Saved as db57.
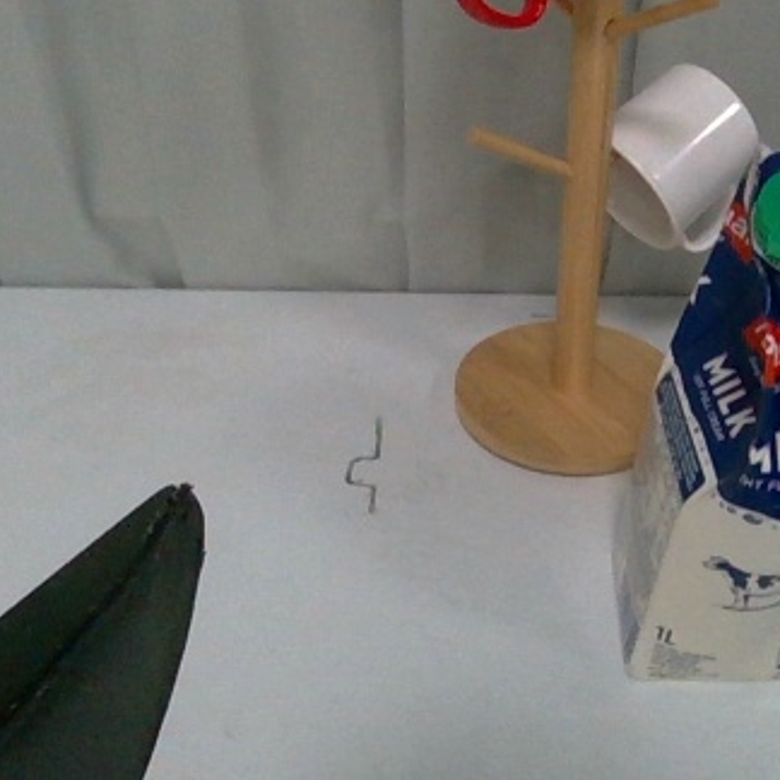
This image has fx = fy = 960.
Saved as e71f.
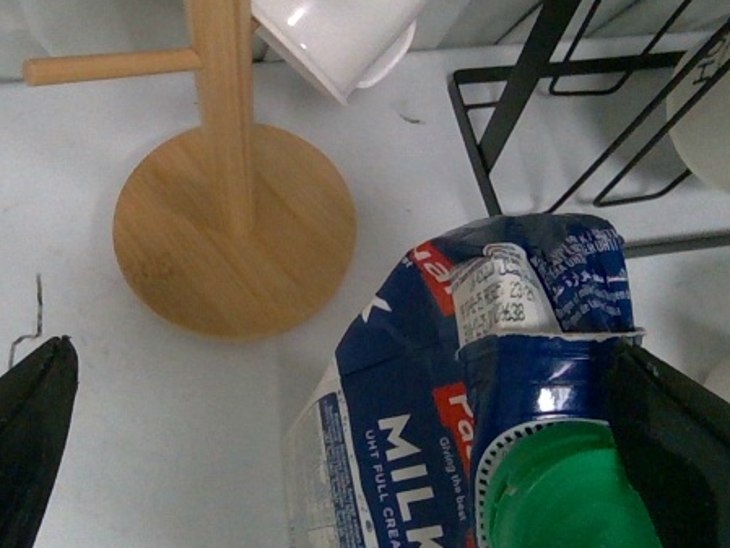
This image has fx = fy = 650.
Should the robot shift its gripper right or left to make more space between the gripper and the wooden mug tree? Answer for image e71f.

right

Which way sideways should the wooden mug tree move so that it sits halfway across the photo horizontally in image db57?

left

